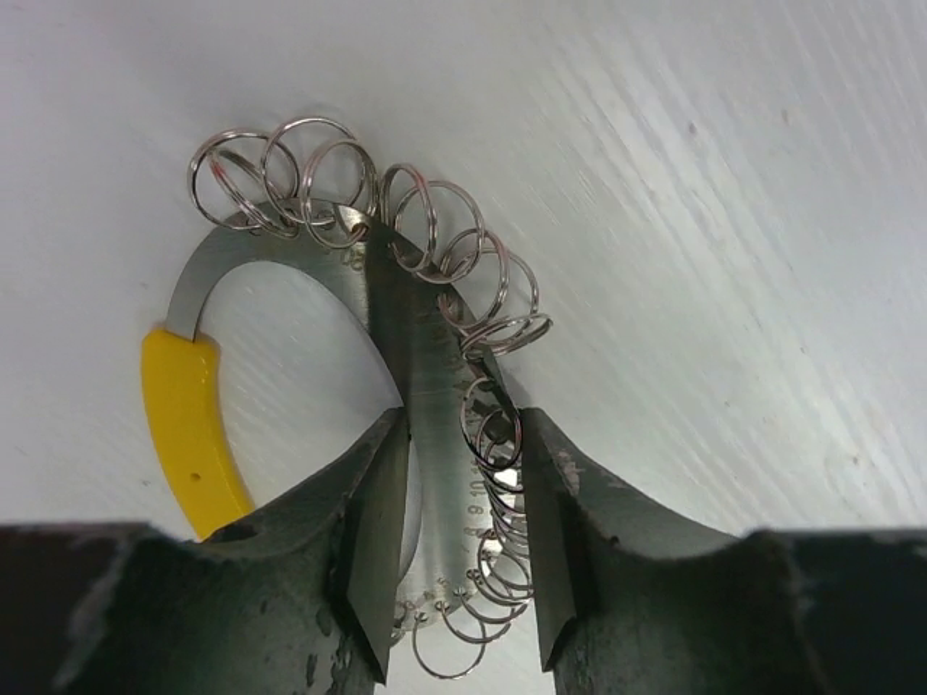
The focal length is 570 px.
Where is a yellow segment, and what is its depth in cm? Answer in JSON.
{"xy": [178, 368], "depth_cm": 13.8}
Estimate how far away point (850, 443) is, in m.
0.16
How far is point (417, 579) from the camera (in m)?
0.17
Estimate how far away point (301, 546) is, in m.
0.07
